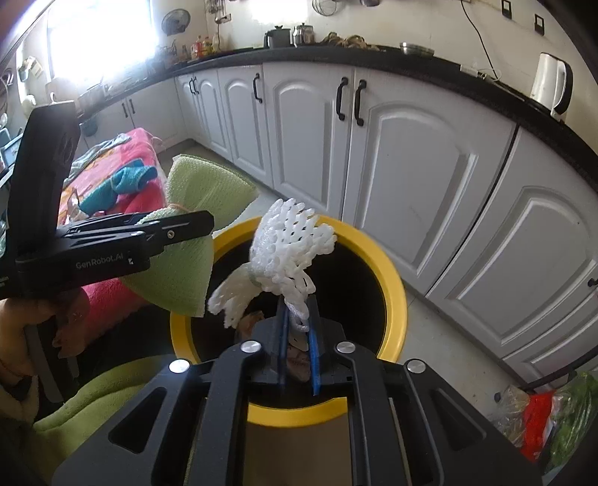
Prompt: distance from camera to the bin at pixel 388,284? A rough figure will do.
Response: 25 cm

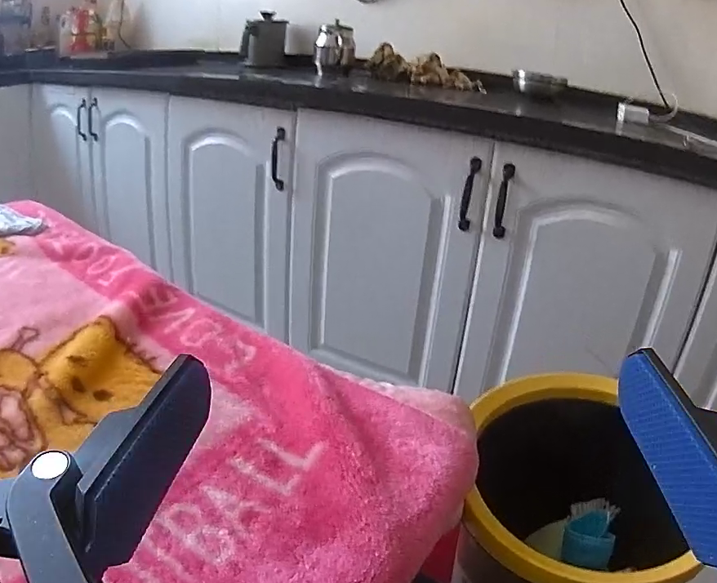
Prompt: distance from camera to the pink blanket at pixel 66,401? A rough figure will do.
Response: 34 cm

